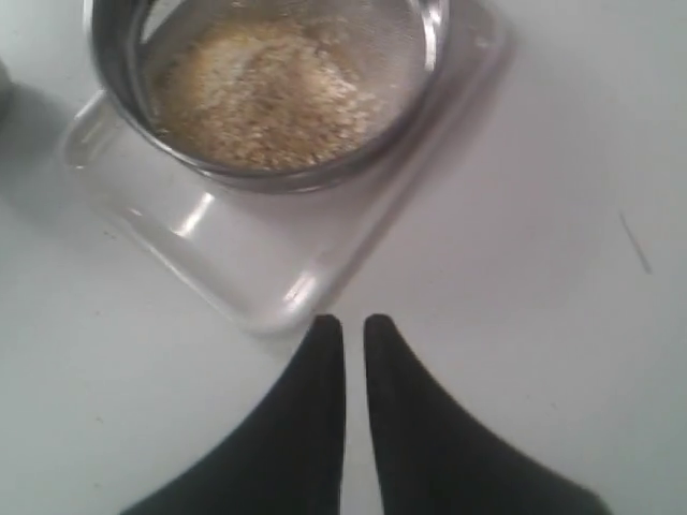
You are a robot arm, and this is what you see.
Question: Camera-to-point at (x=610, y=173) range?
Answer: About 0.315 metres

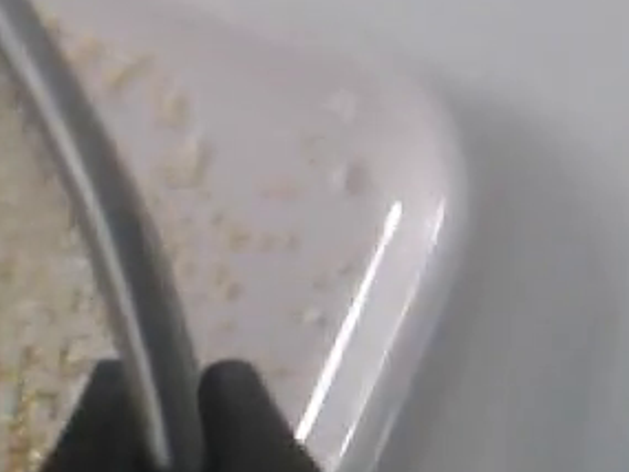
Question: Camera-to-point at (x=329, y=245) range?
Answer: About 0.212 metres

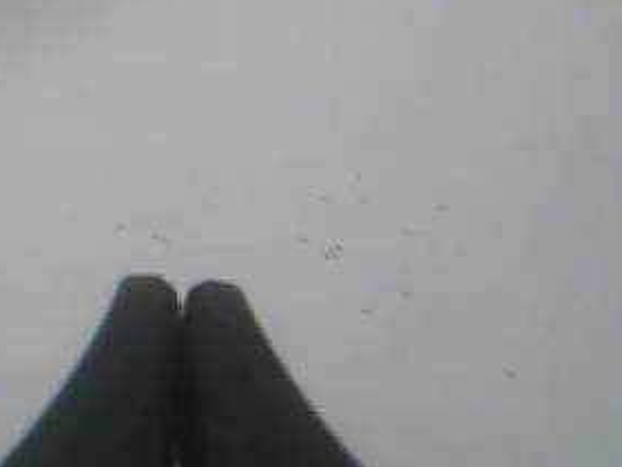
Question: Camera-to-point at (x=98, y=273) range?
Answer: About 0.336 metres

